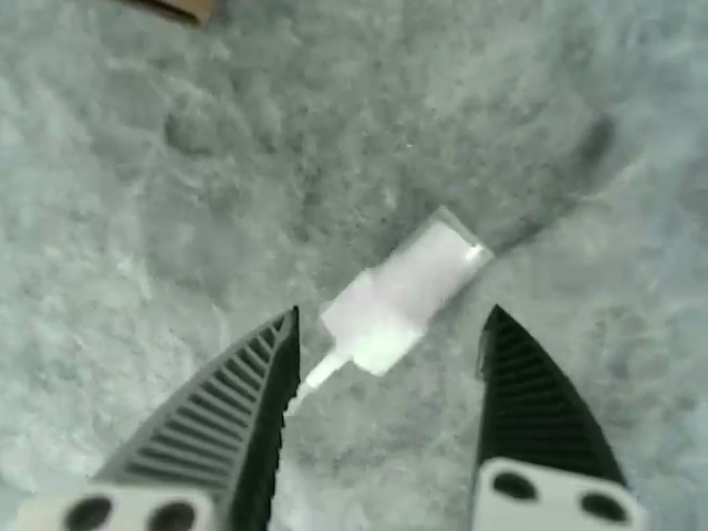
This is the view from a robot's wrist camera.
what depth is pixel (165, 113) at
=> ~13.0 centimeters
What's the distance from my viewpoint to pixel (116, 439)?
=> ~15.9 centimeters
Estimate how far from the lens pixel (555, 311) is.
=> ~13.4 centimeters
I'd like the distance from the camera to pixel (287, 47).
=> ~12.3 centimeters
